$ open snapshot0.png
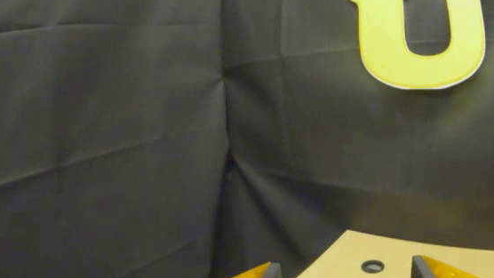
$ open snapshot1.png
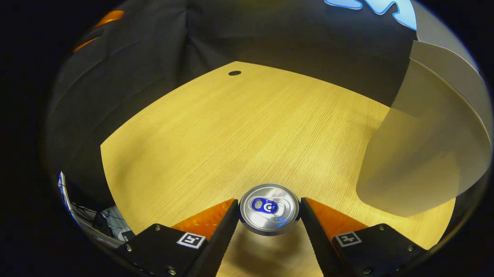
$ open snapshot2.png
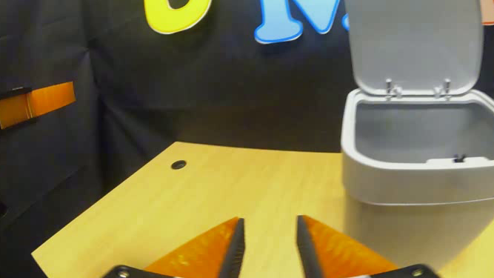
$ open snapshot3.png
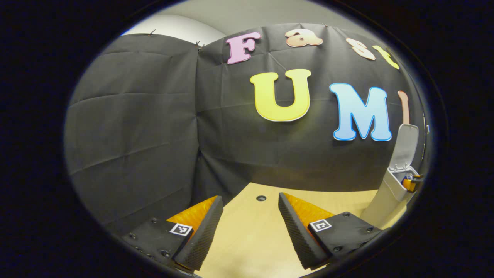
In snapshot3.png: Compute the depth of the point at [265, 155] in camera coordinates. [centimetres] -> The point at [265, 155] sits about 75.3 centimeters away.
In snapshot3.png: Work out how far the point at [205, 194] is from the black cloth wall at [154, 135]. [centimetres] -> I'd say 75.2 centimeters.
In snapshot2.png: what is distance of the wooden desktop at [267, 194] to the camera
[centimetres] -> It's about 55.1 centimeters away.
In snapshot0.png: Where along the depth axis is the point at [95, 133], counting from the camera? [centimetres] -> The depth is 71.7 centimeters.
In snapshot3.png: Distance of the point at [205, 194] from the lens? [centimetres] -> Close to 102.1 centimeters.
